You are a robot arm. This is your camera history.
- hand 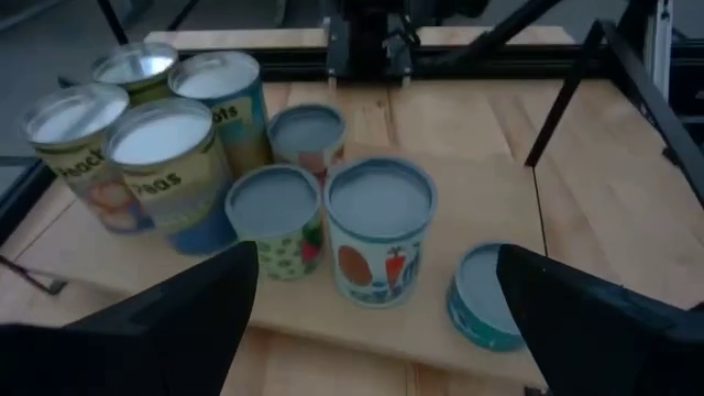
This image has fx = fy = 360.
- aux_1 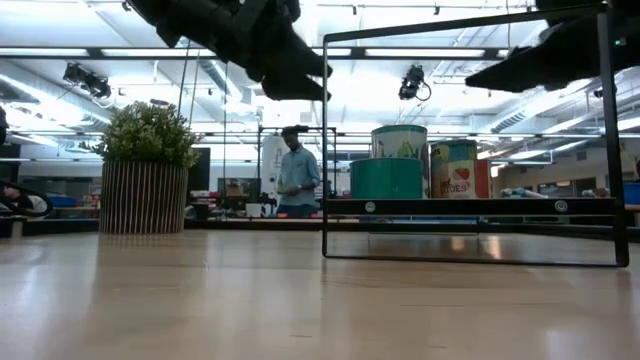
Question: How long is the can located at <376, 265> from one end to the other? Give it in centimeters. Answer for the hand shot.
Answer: 10.0

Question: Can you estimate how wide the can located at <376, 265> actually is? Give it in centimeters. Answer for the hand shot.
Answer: 6.0

